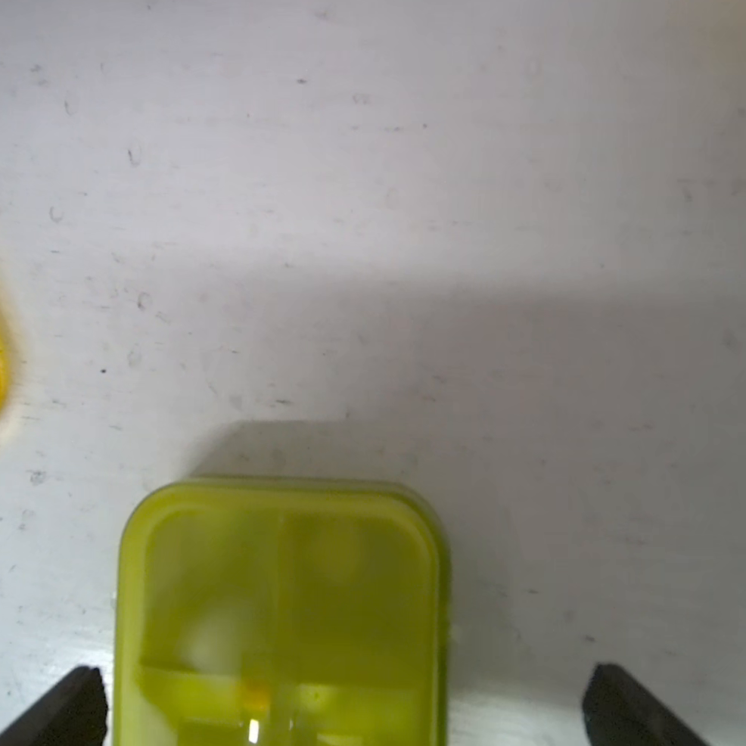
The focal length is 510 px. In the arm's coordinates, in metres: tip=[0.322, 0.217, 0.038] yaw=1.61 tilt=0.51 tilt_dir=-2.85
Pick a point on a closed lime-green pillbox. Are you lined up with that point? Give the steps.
Closed lime-green pillbox: at (279, 660)
Where the gripper would land: (355, 667)
Gap right in the picture ≈ -0.016 m
Gap up in the picture ≈ 0.001 m
Picture right, in the arm's axes = (cos(yaw), sin(yaw)) = (cos(1.61), sin(1.61)) = (-0.039, 0.999)
Picture up, in the arm's axes = (-sin(yaw), cos(yaw)) = (-0.999, -0.039)
Move = gap right · picture right + gap up · picture up = -0.016 · (-0.039, 0.999) + 0.001 · (-0.999, -0.039) = (0.000, -0.016) m
Goal = tip + move = (0.322, 0.217) + (0.000, -0.016) = (0.322, 0.201) m
Distance to move = √(0.000² + (-0.016)²) = 0.016 m
Lined up (within 0.02 m)? 0.016 < 0.02, so yes
